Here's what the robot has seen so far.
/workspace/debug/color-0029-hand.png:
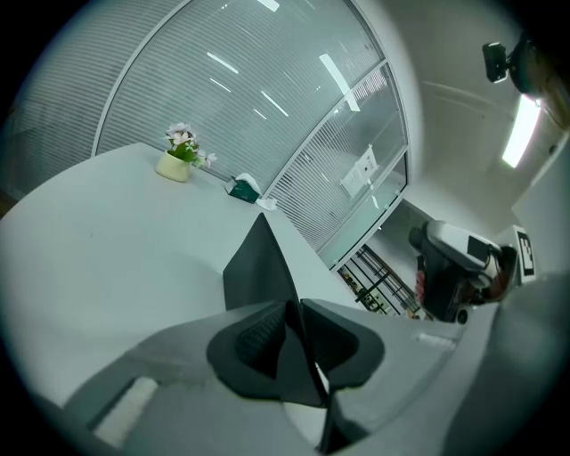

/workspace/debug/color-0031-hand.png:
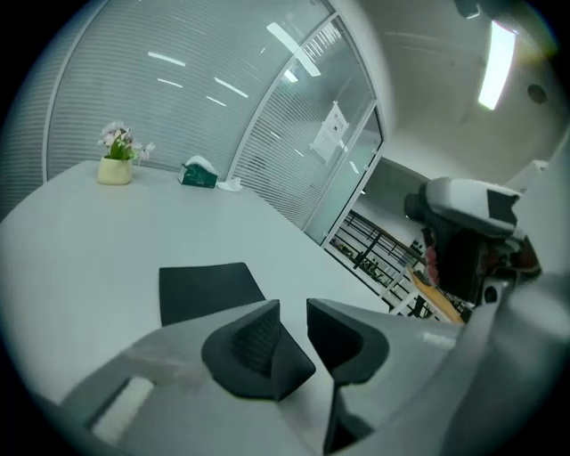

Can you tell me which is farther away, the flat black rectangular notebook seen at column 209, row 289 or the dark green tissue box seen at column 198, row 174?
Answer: The dark green tissue box.
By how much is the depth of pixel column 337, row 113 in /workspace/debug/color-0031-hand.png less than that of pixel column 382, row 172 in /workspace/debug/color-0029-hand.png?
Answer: 1.2 ft.
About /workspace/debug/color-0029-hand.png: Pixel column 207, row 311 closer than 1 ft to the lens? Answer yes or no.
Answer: Yes.
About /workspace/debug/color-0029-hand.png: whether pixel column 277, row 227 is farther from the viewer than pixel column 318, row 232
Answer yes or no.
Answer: No.
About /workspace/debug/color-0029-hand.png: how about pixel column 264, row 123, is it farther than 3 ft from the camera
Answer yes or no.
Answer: No.
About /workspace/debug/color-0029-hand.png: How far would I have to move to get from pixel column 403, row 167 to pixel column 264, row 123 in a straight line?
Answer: Approx. 6.3 ft.
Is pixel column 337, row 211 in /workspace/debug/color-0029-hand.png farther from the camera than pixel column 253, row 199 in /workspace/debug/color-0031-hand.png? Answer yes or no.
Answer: Yes.
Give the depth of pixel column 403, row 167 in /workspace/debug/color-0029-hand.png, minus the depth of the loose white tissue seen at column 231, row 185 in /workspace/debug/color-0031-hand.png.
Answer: 2.5 ft.
